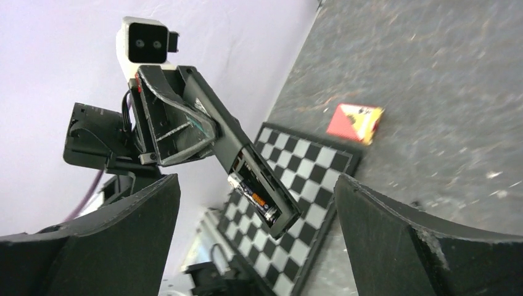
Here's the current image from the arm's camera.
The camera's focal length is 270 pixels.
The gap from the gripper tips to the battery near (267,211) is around 4.2 centimeters.
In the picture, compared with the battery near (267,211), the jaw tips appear higher.
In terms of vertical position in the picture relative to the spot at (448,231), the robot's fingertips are further up.
